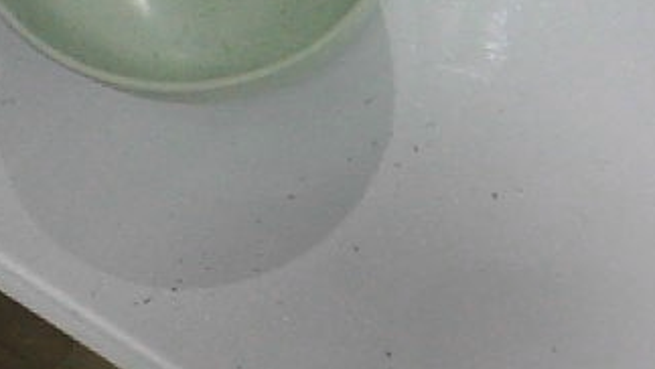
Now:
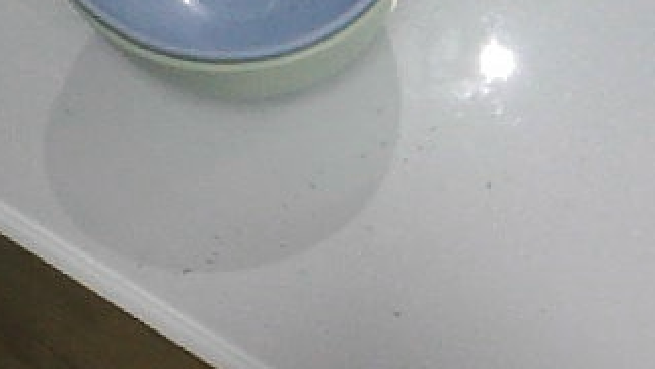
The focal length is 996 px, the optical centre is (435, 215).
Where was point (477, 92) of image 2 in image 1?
[486, 80]
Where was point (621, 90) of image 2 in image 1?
[653, 76]
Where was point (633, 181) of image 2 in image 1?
out of view
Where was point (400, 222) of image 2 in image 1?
[393, 239]
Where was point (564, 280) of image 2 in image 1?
[580, 312]
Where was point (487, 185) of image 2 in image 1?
[494, 195]
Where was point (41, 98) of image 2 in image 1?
out of view
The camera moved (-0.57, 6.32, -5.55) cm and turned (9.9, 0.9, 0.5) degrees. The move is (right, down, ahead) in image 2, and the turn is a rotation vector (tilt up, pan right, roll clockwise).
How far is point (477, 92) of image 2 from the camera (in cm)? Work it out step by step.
In image 1: (486, 80)
Lens distortion: small
Without the rotation = (486, 80) rotated by (-9.9, -0.9, -0.5) degrees = (470, 253)
Shift in y = 253 - 92 = 161 px
Pixels from centre = 253 - 215 = 38 px
Depth = (focal length · move down - pixels from centre · move ahead) / shift = (996 · 6.32 - 38 · (-5.55)) / 161 = (6294.72 - (-210.9)) / 161 = 6505.62 / 161 = 40.4 cm
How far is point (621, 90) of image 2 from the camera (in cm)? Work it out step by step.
In image 1: (653, 76)
Lens distortion: small
Without the rotation = (653, 76) rotated by (-9.9, -0.9, -0.5) degrees = (634, 247)
Shift in y = 247 - 90 = 157 px
Pixels from centre = 247 - 215 = 32 px
Depth = (focal length · move down - pixels from centre · move ahead) / shift = (996 · 6.32 - 32 · (-5.55)) / 157 = (6294.72 - (-177.6)) / 157 = 6472.32 / 157 = 41.2 cm
